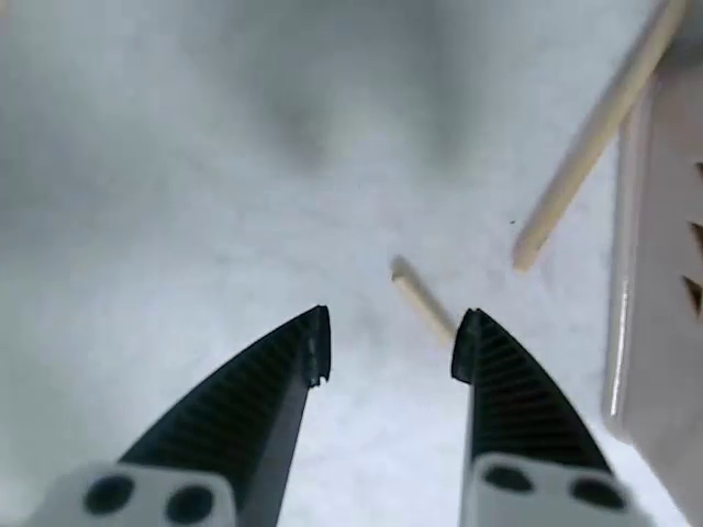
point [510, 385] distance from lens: 10.2 centimeters.
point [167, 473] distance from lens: 7.7 centimeters.
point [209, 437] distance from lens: 8.9 centimeters.
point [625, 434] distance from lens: 18.6 centimeters.
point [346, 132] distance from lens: 14.7 centimeters.
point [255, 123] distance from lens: 14.4 centimeters.
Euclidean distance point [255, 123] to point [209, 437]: 9.0 centimeters.
